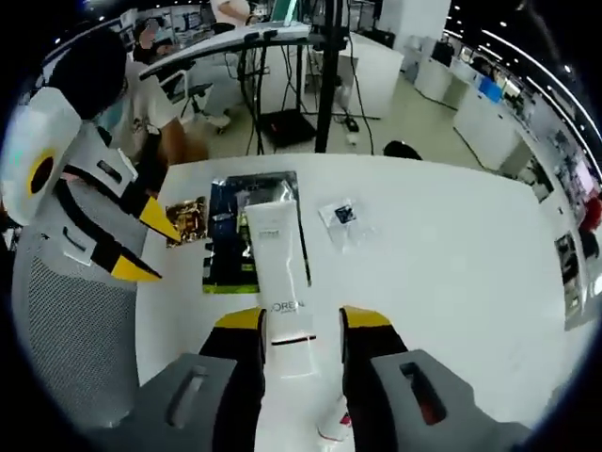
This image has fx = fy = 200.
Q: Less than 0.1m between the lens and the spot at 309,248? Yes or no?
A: no
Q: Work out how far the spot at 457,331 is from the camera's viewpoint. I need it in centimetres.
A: 16.9cm
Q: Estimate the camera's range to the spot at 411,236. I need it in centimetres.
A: 23.4cm
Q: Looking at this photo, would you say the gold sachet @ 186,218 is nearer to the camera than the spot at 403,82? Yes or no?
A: yes
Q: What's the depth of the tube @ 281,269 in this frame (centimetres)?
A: 19.5cm
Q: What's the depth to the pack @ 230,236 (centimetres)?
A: 21.8cm
